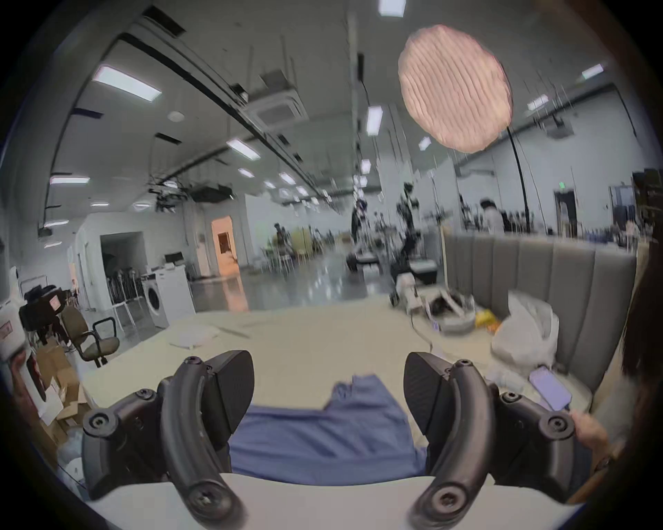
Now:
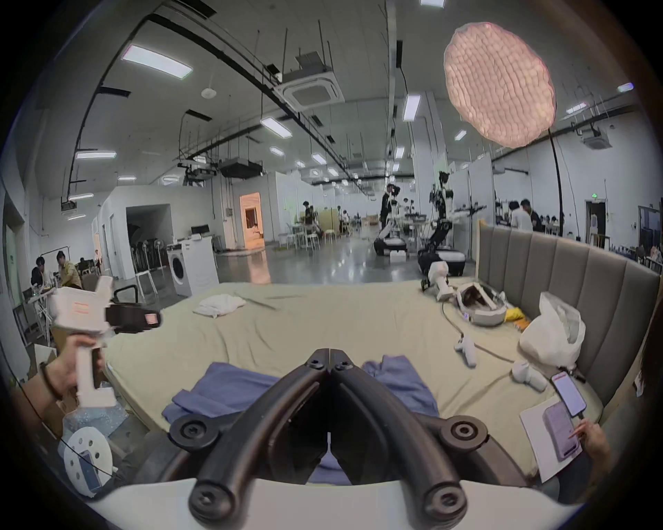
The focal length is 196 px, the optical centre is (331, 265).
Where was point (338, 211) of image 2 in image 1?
[309, 230]
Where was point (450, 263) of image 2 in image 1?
[419, 274]
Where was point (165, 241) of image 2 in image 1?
[140, 271]
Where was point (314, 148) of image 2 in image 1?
[282, 168]
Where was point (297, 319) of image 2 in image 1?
[270, 345]
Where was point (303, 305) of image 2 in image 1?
[275, 331]
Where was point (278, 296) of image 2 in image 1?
[252, 323]
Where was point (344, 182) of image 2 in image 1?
[314, 200]
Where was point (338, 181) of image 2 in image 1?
[308, 200]
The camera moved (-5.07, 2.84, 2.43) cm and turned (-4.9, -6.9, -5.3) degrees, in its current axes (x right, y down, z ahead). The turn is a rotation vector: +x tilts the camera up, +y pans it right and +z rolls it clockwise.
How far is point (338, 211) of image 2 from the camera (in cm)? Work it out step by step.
Match in image 1: (309, 230)
Lens distortion: small
Without the rotation = (309, 230) rotated by (4.9, 6.9, 5.3) degrees = (337, 212)
Parallax in x = 337 - 338 = -1 px, too small to triangulate
Depth ≈ 714.9 cm
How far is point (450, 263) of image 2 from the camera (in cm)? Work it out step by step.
Match in image 1: (419, 274)
Lens distortion: too large to triangulate
Depth ≈ 240.0 cm
